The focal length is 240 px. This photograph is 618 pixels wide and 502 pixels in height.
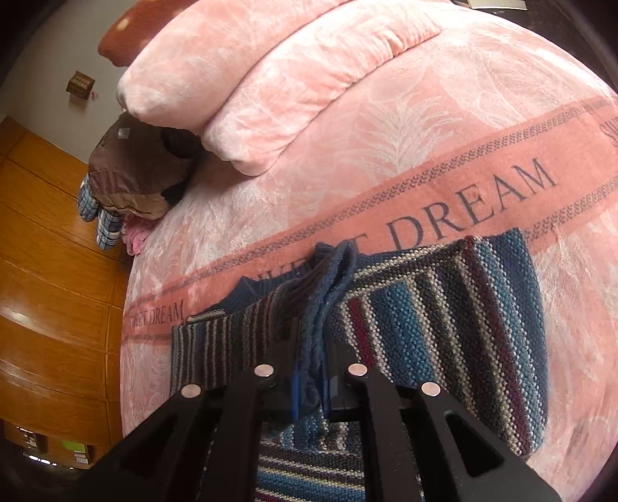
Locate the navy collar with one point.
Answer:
(328,278)

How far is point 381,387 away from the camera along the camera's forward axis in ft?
0.225

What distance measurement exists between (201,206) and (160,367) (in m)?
0.393

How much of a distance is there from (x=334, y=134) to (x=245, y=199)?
0.191m

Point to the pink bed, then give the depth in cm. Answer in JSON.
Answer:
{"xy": [386, 128], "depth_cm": 28.1}

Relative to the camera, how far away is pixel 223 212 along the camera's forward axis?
443 millimetres

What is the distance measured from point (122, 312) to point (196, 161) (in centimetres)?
159.4

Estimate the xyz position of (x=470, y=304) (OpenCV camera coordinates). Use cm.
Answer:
(12.1, 3.1, 14.6)

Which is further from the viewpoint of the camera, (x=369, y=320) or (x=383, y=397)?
(x=369, y=320)

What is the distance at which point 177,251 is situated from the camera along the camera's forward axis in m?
0.517

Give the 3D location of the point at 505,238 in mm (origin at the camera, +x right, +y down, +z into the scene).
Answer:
(158, -20, 141)

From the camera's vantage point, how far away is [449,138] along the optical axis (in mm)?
220

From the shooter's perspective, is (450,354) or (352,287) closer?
(450,354)

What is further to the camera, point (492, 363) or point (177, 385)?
point (177, 385)

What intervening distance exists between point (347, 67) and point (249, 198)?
0.972 feet

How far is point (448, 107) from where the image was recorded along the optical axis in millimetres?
230

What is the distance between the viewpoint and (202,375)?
28.7cm

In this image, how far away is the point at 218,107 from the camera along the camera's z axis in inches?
13.20

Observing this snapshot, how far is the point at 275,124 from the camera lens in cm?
33.7
